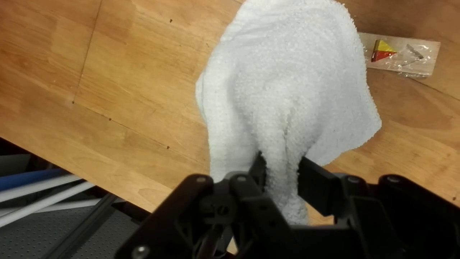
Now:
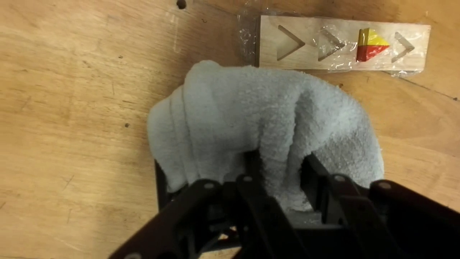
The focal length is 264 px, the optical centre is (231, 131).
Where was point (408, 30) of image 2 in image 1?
[418, 43]
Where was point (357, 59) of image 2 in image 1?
[372, 59]
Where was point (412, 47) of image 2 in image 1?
[421, 57]
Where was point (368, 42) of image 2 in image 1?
[379, 48]
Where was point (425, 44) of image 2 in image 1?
[434, 55]
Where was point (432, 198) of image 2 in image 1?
[439, 185]
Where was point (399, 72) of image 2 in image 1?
[409, 74]
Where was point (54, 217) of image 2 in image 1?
[175, 123]
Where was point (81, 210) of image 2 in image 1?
[188, 123]
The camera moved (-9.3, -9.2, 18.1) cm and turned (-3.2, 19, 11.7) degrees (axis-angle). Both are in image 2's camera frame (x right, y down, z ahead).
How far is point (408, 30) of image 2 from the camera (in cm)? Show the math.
Match in image 1: (418, 43)
Lens distortion: small
Corrected for the turn = (418, 43) rotated by (3.2, -19, -11.7) degrees = (292, 16)
Disparity in x = 292 - 408 = -116 px
Pixels from centre = 292 - 231 = 61 px
Depth = (focal length * move right - pixels from centre * move ahead) / disparity = (264 * (-9.3) - 61 * 18.1) / (-116) = (-2455.2 - 1104.1) / (-116) = -3559.3 / (-116) = 30.7 cm
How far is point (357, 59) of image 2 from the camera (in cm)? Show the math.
Match in image 1: (372, 59)
Lens distortion: small
Corrected for the turn = (372, 59) rotated by (3.2, -19, -11.7) degrees = (259, 34)
Disparity in x = 259 - 357 = -98 px
Pixels from centre = 259 - 231 = 28 px
Depth = (focal length * move right - pixels from centre * move ahead) / disparity = (264 * (-9.3) - 28 * 18.1) / (-98) = (-2455.2 - 506.8) / (-98) = -2962 / (-98) = 30.2 cm
